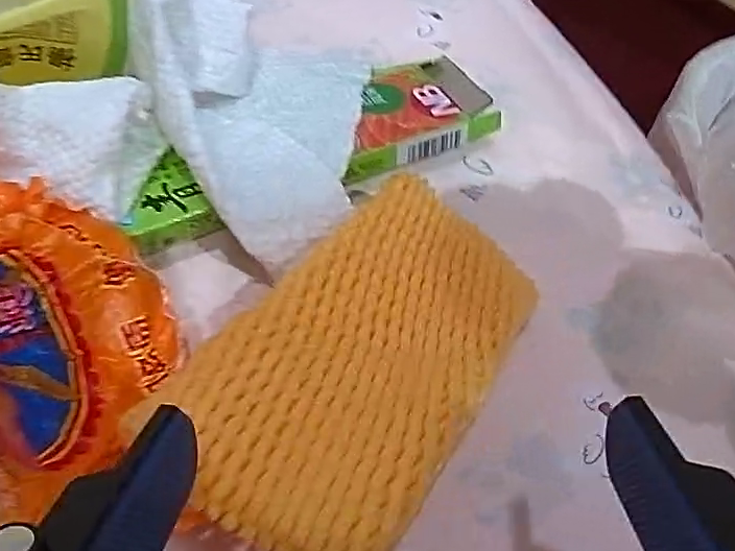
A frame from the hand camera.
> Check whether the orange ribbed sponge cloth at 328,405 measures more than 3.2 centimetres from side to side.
Yes
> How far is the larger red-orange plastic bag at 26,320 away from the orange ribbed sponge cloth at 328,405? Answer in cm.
8
